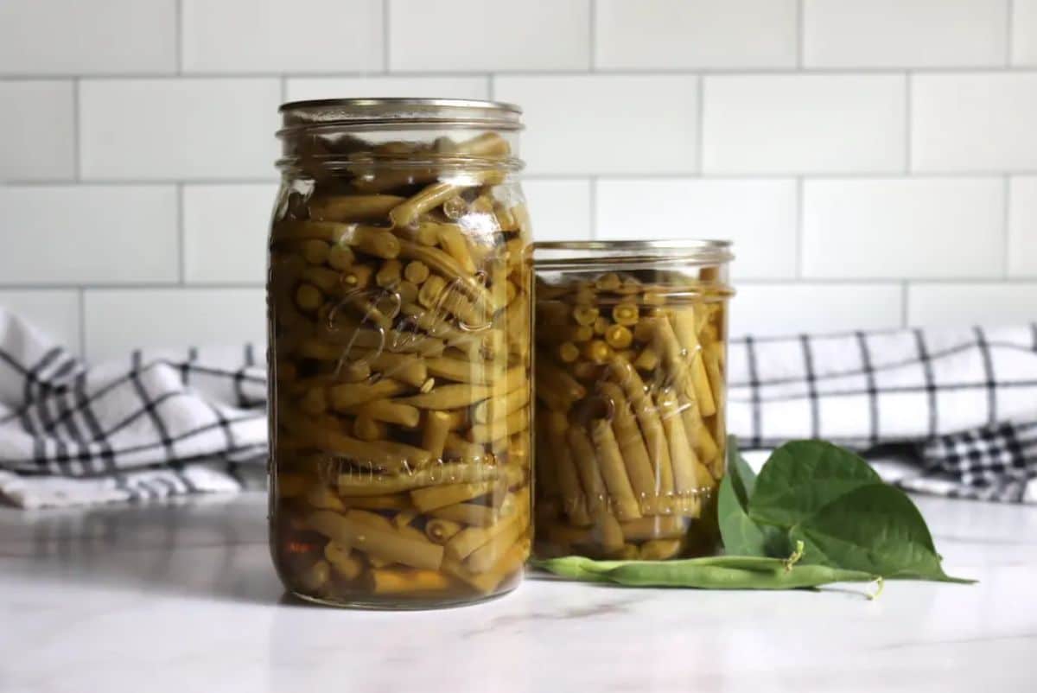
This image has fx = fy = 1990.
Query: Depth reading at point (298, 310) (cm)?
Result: 70.3 centimeters
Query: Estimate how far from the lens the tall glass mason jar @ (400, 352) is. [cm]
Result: 69.2 centimeters
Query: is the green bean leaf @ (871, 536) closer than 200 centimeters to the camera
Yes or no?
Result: Yes
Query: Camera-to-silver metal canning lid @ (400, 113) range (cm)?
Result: 69.5 centimeters
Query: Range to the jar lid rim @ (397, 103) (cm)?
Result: 69.3 centimeters
